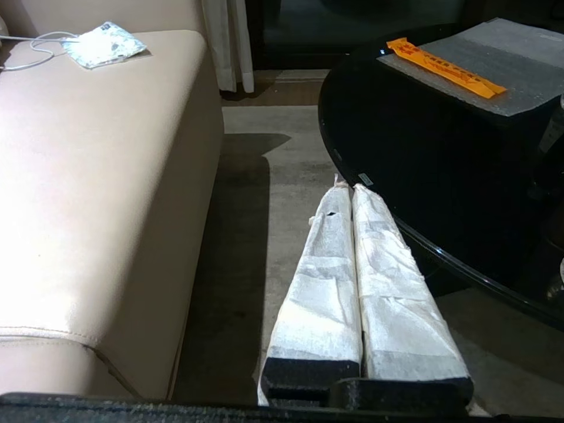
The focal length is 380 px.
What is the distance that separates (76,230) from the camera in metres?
0.459

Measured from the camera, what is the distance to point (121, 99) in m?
0.667

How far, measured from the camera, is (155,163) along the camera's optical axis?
559 mm

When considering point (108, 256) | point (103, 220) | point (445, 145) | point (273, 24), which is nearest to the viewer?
point (108, 256)

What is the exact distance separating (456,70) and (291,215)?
1.824 ft

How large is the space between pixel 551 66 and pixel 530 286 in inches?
24.37

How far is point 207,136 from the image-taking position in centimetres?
84.8

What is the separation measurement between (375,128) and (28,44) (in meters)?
0.775

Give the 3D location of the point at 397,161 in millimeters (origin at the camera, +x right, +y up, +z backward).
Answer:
(163, 71, -525)

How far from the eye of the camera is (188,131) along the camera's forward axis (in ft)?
2.317

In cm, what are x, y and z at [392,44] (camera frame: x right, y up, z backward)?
(23.4, 35.2, -78.7)

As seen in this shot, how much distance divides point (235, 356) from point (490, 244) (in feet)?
1.851

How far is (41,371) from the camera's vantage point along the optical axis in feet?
1.138

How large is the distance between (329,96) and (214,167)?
361 millimetres

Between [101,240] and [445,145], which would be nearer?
[101,240]

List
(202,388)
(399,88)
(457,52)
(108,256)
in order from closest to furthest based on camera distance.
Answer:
1. (108,256)
2. (399,88)
3. (202,388)
4. (457,52)

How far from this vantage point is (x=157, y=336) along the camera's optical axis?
51.7 cm

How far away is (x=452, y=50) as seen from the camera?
80.1 centimetres

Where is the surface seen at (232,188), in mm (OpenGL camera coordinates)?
(-148, 67, -1165)

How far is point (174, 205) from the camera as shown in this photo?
0.604m

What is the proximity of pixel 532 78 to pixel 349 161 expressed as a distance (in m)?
0.470

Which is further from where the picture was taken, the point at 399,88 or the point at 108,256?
the point at 399,88

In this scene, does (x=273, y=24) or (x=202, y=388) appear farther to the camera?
(x=273, y=24)
